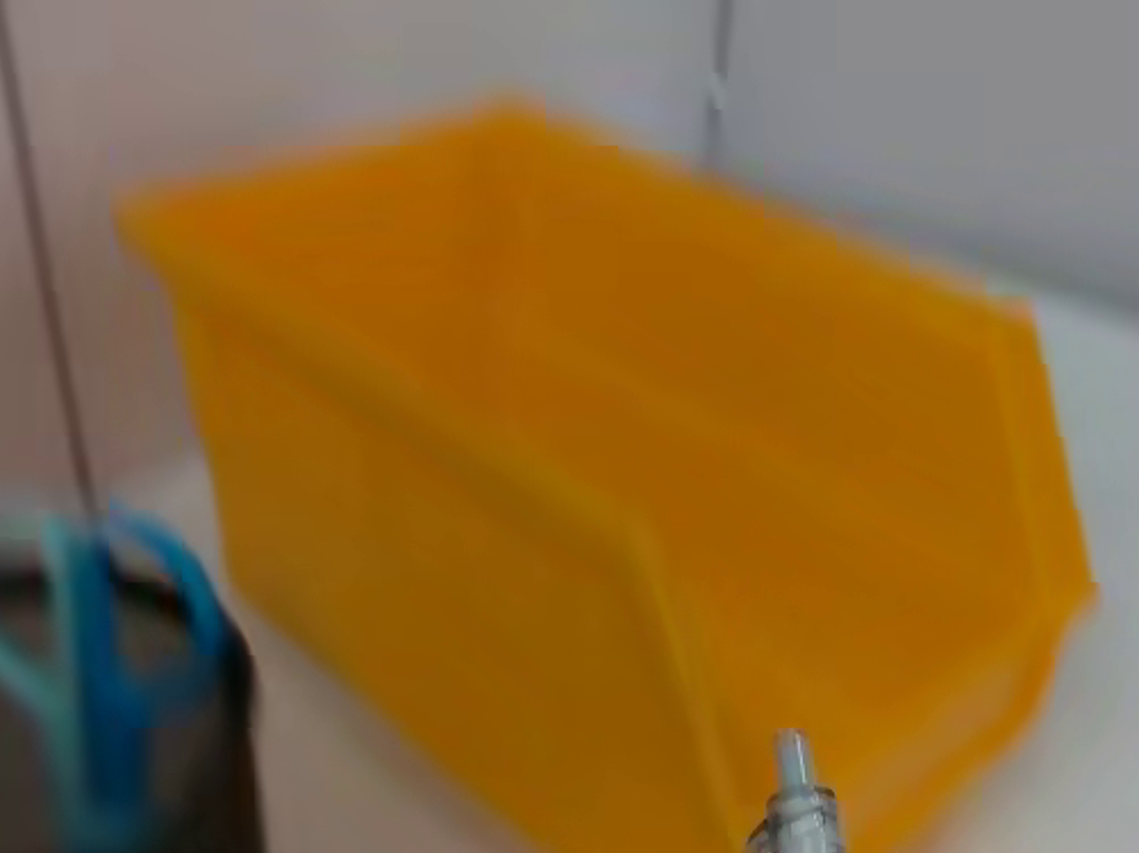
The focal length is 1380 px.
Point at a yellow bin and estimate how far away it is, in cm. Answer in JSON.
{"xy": [512, 547], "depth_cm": 28.7}
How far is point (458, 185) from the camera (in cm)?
42.4
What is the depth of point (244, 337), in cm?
32.7
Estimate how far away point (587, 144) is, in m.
0.40
